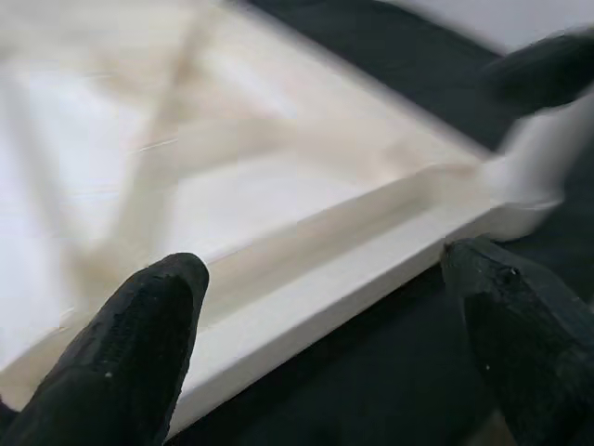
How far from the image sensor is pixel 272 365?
0.557 ft

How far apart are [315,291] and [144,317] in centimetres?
11.6

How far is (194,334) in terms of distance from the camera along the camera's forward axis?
0.085 meters

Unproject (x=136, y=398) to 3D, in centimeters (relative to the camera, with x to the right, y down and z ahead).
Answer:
(-2.7, 2.9, 6.3)

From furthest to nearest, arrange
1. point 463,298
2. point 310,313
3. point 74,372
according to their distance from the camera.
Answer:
1. point 310,313
2. point 463,298
3. point 74,372

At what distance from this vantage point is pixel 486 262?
0.081m

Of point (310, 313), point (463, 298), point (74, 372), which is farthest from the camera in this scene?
point (310, 313)

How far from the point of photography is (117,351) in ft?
0.205

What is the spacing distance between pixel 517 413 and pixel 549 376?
0.037ft

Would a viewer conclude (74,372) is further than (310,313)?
No

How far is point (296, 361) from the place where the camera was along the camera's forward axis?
0.582 ft

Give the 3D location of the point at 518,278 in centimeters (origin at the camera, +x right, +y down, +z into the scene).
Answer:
(4.3, 1.1, 7.2)

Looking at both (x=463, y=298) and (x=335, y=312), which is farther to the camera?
(x=335, y=312)

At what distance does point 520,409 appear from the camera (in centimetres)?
6.7

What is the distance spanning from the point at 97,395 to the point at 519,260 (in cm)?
8.2

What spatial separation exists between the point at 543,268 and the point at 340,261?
0.396ft

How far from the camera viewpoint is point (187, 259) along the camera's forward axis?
9.1cm

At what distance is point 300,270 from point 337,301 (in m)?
0.023

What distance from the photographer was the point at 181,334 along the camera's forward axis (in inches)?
3.03

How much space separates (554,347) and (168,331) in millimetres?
68

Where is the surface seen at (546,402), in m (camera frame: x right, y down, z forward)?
(0.041, 0.030, 0.062)

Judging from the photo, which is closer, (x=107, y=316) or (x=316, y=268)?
(x=107, y=316)

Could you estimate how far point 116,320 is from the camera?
2.66 inches
